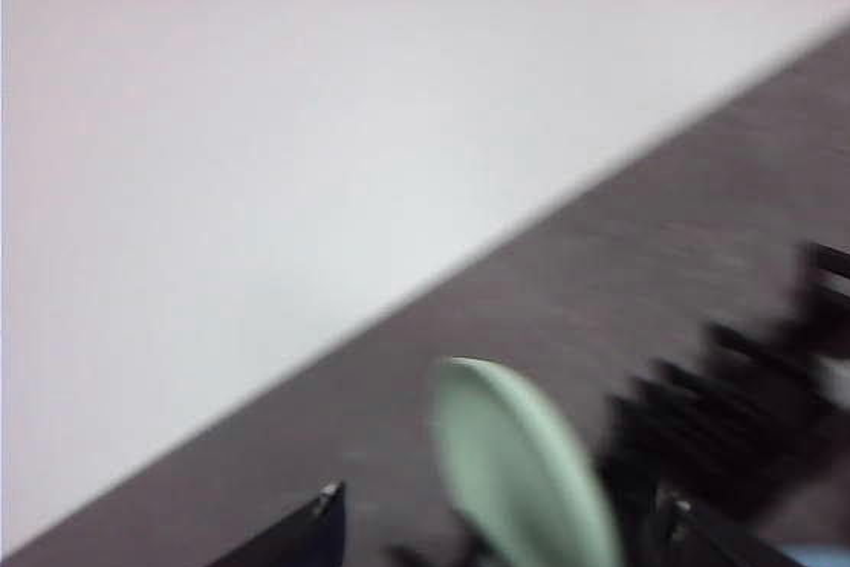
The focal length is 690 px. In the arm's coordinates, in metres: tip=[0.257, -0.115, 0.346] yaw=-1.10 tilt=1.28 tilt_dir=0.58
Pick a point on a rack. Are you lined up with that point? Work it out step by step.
Rack: at (734, 414)
Spot straight below the gripper: below the picture
Error right in the picture ~ 0.073 m
Error up in the picture ~ 0.254 m
Picture right, in the arm's axes = (cos(yaw), sin(yaw)) = (cos(-1.10), sin(-1.10)) = (0.454, -0.891)
Picture up, in the arm's axes = (-sin(yaw), cos(yaw)) = (0.891, 0.454)
Move = error right * picture right + error up * picture up = 0.073 * (0.454, -0.891) + 0.254 * (0.891, 0.454) = (0.259, 0.050) m
Target = tip + move = (0.257, -0.115) + (0.259, 0.050) = (0.516, -0.065) m
Distance to move = sqrt(0.259**2 + 0.050**2) = 0.264 m
Lined up (within 0.02 m)? 0.264 >= 0.02, so no
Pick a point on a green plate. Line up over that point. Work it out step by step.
Green plate: at (528, 506)
Spot straight below the gripper: below the picture
Error right in the picture ~ -0.072 m
Error up in the picture ~ 0.218 m
Picture right, in the arm's axes = (cos(yaw), sin(yaw)) = (cos(-1.10), sin(-1.10)) = (0.454, -0.891)
Picture up, in the arm's axes = (-sin(yaw), cos(yaw)) = (0.891, 0.454)
Move = error right * picture right + error up * picture up = -0.072 * (0.454, -0.891) + 0.218 * (0.891, 0.454) = (0.162, 0.163) m
Target = tip + move = (0.257, -0.115) + (0.162, 0.163) = (0.419, 0.048) m
Distance to move = sqrt(0.162**2 + 0.163**2) = 0.230 m
Lined up to begin with (within 0.02 m)? 0.230 >= 0.02, so no
